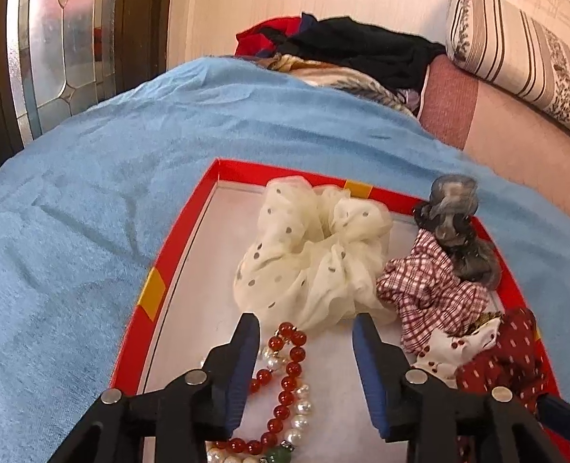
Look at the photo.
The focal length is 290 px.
Prompt: Tell me if the blue blanket located at (71, 236) is farther away than the checked scrunchie located at (432, 296). Write 1 for yes and 0 for no.
Response: 1

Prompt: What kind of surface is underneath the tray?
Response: It rests on a surface covered with a blue cloth.

Prompt: Estimate depth: point (129, 259). In m, please. A rough figure will do.
Response: 0.18

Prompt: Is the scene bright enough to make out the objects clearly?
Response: Yes, the lighting is soft and even, and the objects are clearly visible.

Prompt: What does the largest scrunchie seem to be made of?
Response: Thin, sheer fabric

